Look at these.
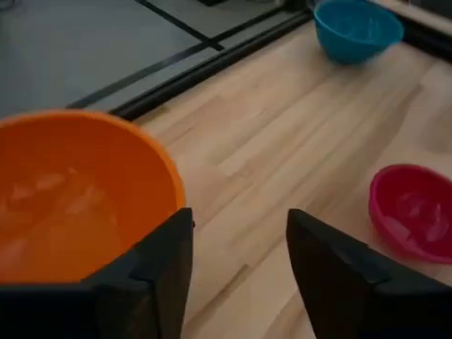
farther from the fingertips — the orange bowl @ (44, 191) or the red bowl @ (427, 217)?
The red bowl.

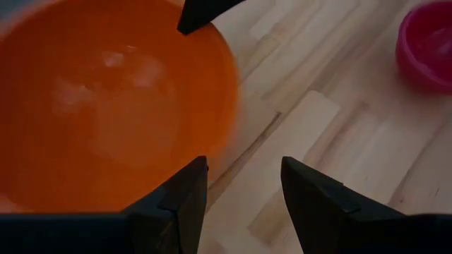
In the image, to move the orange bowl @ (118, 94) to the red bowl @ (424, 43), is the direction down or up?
Up.

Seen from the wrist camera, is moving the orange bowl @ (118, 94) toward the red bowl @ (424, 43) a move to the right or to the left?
Right.

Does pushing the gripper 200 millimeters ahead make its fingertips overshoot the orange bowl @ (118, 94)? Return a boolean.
True

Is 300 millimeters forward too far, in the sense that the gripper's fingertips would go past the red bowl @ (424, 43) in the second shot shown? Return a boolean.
True

